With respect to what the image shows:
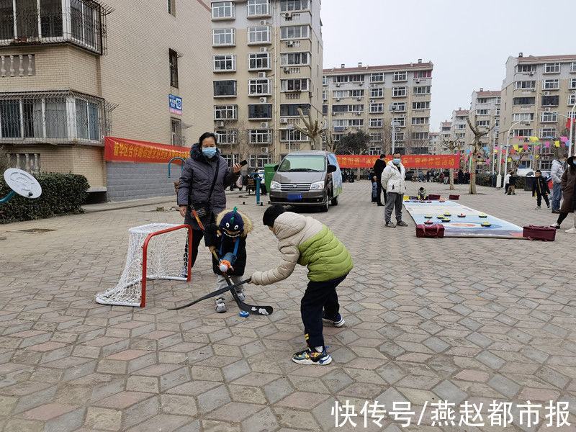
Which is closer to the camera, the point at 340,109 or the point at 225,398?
the point at 225,398

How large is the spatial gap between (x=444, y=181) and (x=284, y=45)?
22947 millimetres

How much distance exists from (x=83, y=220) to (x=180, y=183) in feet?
25.8

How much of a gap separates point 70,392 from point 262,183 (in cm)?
1913

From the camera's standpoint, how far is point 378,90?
66.5 m

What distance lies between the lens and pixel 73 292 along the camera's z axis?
15.6 feet

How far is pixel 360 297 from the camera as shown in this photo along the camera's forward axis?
4.61 metres

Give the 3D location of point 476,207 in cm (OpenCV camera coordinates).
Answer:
(715, -34, 1553)

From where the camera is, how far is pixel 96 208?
48.1ft

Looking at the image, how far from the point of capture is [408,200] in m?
17.8

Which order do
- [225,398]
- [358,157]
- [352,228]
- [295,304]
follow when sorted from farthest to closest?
1. [358,157]
2. [352,228]
3. [295,304]
4. [225,398]

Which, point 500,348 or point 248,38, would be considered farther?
point 248,38

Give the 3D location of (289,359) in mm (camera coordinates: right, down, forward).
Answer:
(14, 1086, 3094)

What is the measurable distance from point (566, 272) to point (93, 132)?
51.9ft

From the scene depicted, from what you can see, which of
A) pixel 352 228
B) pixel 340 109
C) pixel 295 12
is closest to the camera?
pixel 352 228

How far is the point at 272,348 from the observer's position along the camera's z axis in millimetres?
3281

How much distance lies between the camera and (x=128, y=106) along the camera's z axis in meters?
17.9

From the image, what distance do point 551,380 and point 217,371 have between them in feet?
7.51

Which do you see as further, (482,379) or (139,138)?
(139,138)

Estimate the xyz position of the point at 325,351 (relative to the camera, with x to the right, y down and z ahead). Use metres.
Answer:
(0.28, 1.02, 3.08)

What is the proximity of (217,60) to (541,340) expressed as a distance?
48337 millimetres

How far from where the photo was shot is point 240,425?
2.29m

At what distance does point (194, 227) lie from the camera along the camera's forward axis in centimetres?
514
